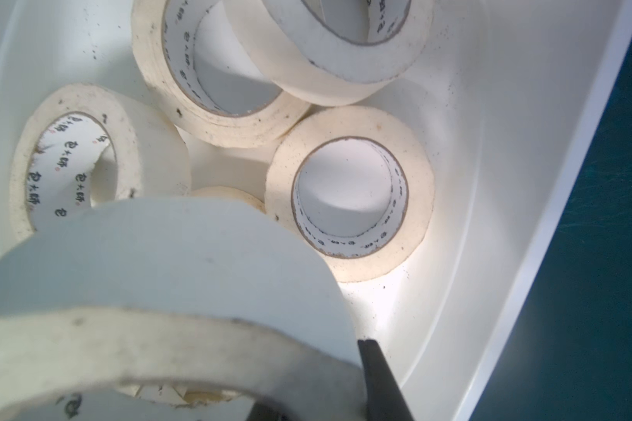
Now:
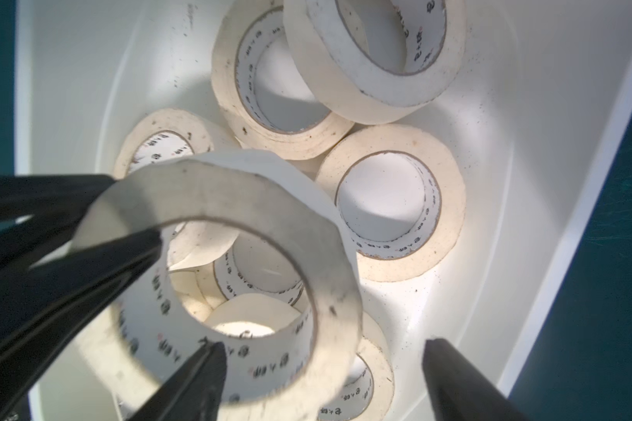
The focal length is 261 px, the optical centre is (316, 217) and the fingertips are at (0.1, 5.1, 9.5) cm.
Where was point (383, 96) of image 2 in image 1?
[340, 70]
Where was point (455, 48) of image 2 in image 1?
[421, 16]
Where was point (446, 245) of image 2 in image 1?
[414, 240]
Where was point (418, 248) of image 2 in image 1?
[384, 244]
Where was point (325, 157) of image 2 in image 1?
[278, 145]
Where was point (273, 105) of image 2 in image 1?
[217, 83]
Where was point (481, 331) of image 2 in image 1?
[450, 329]
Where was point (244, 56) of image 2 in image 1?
[174, 20]
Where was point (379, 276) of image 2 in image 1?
[343, 276]
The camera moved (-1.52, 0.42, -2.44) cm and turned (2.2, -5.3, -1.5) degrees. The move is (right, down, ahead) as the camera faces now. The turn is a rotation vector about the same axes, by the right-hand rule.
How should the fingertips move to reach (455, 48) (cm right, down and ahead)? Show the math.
Same point in image 1: (421, 16)
Lens distortion: small
Without the rotation = (421, 16) rotated by (-2.2, 5.3, 1.5) degrees = (452, 26)
Parallax in y = 26 - 48 = -22 px
Pixels from centre = 26 - 217 = -191 px
Depth = (focal length × move down - pixels from centre × move ahead) / parallax = (261 × 0.42 - (-191) × (-2.44)) / (-22) = (109.62 - 466.04) / (-22) = -356.42 / (-22) = 16.2 cm
Right of the camera ≈ 8.6 cm
Down from the camera ≈ -9.8 cm
From the fingertips = (right, down, depth) - fingertips = (8.6, -9.8, 16.2) - (0.1, 5.1, 9.5) = (8.5, -14.9, 6.7) cm
Between the fingers? no
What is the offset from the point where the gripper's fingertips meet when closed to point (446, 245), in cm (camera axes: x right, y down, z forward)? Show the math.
Same point in image 1: (414, 240)
Lens distortion: small
Without the rotation = (414, 240) rotated by (-2.2, 5.3, 1.5) degrees = (442, 254)
Parallax in y = 254 - 245 = 9 px, too small to triangulate
Estimated depth ≈ 20.5 cm
Right of the camera = (x - centre x) × depth / focal length = (446 - 316) × 20.5 / 261 = 10.2 cm
Down from the camera = (y - centre y) × depth / focal length = (245 - 217) × 20.5 / 261 = 2.2 cm
From the fingertips = (right, down, depth) - fingertips = (10.2, 2.2, 20.5) - (0.1, 5.1, 9.5) = (10.1, -2.9, 11.0) cm
Between the fingers? no
